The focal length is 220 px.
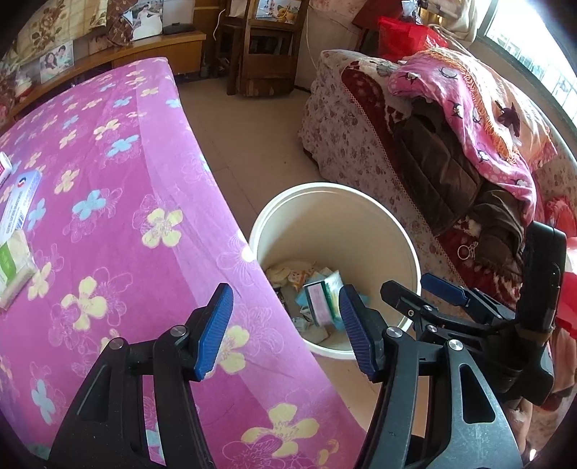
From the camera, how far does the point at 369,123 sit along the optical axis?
0.538 metres

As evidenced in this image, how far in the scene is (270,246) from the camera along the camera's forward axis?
0.401 metres

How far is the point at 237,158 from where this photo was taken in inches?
33.44

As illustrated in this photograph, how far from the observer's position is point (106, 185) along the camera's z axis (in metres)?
0.167

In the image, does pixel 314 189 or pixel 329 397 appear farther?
pixel 314 189

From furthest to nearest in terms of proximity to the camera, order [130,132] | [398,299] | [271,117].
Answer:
[271,117], [130,132], [398,299]

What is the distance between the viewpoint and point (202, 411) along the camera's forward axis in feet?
0.334

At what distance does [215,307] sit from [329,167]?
31.31 inches

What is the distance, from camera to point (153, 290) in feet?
0.444

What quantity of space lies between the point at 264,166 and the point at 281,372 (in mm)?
820

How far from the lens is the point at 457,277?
41.4 centimetres

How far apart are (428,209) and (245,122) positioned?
0.923m

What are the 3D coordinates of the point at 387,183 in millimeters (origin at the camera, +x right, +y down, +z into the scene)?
(283, -148, 564)

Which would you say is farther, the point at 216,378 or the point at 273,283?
the point at 273,283

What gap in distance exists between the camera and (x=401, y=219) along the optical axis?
21.95 inches

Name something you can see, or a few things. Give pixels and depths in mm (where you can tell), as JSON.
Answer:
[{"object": "white box", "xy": [319, 301]}, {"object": "cream bin", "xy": [382, 217], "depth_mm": 351}, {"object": "purple flowered bed", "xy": [119, 202], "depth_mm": 162}]

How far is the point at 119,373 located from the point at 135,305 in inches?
3.67

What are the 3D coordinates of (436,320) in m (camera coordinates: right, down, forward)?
(0.099, 0.055, 0.114)
